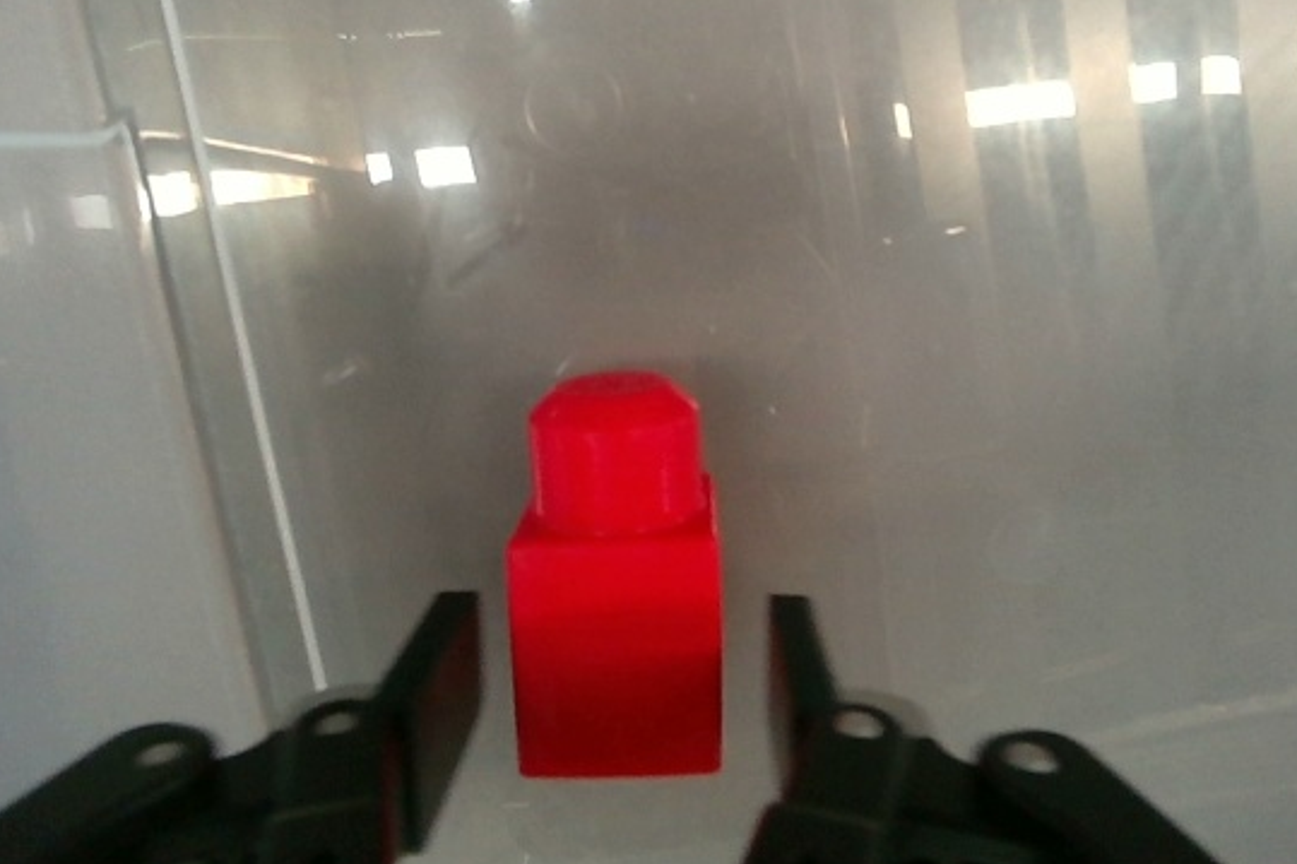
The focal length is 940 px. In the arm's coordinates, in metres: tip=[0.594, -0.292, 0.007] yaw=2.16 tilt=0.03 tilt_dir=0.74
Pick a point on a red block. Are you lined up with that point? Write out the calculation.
Red block: at (614, 545)
Spot straight below the gripper: (620, 680)
Gap right in the picture ≈ 0.002 m
Gap up in the picture ≈ 0.034 m
Picture right, in the arm's axes = (cos(yaw), sin(yaw)) = (cos(2.16), sin(2.16)) = (-0.556, 0.831)
Picture up, in the arm's axes = (-sin(yaw), cos(yaw)) = (-0.831, -0.556)
Move = gap right * picture right + gap up * picture up = 0.002 * (-0.556, 0.831) + 0.034 * (-0.831, -0.556) = (-0.029, -0.017) m
Goal = tip + move = (0.594, -0.292) + (-0.029, -0.017) = (0.565, -0.309) m
Distance to move = sqrt((-0.029)^2 + (-0.017)^2) = 0.034 m
Lined up (within 0.02 m)? 0.034 >= 0.02, so no
